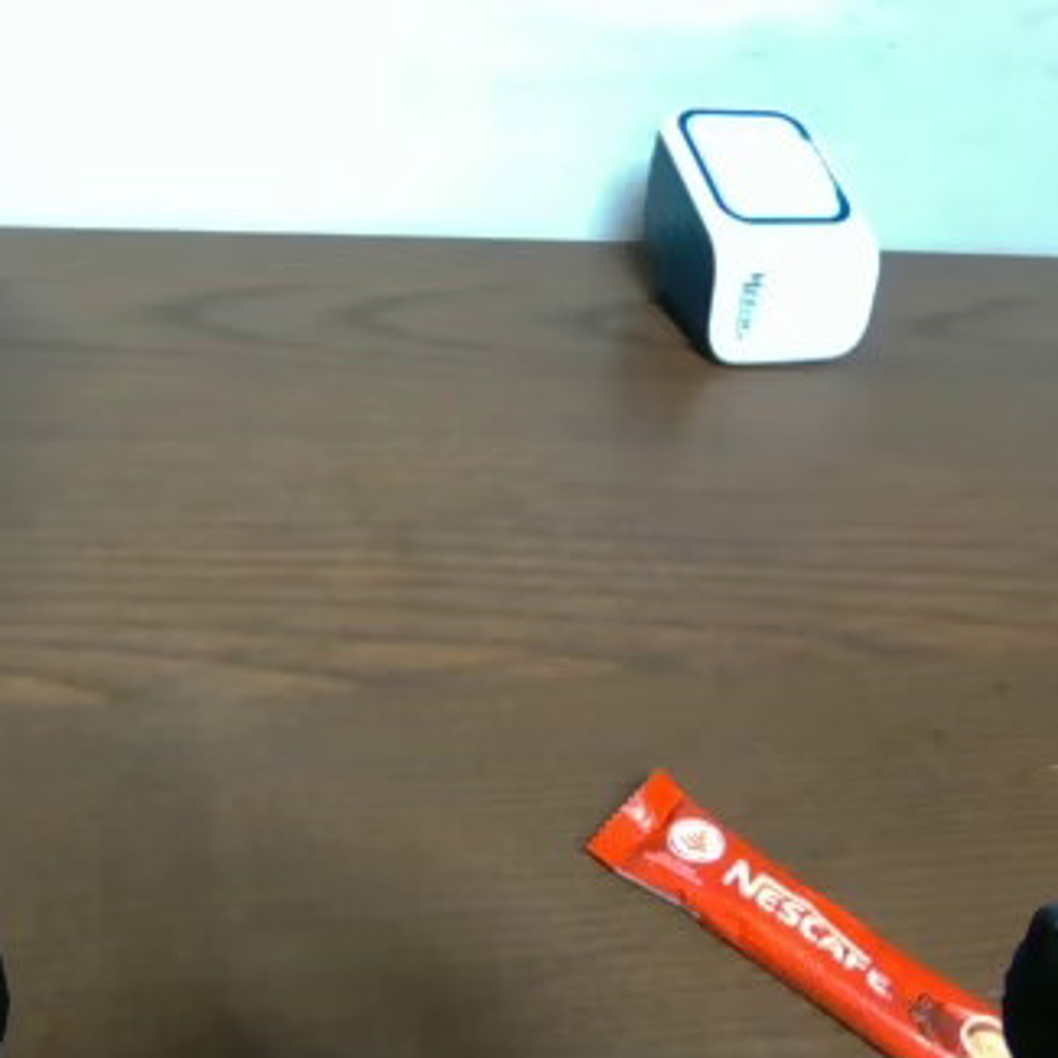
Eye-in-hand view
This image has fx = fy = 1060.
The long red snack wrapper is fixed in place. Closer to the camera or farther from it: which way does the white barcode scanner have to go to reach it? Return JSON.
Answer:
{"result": "closer"}
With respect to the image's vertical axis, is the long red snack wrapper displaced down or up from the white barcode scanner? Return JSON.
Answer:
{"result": "down"}
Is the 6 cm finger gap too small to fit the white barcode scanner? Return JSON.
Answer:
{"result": true}
